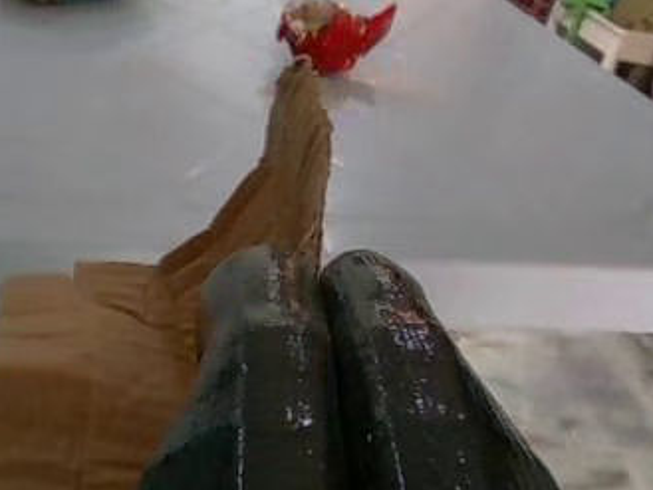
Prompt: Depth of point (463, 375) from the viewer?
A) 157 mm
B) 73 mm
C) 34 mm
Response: B

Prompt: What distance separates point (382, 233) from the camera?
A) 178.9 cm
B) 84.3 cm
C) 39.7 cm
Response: C

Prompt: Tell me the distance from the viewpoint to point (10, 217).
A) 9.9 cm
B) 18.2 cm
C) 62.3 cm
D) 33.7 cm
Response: D

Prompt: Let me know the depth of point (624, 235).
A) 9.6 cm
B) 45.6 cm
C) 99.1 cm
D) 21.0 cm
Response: B

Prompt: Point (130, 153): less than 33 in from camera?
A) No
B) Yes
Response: B

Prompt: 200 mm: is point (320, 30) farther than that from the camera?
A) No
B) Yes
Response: B

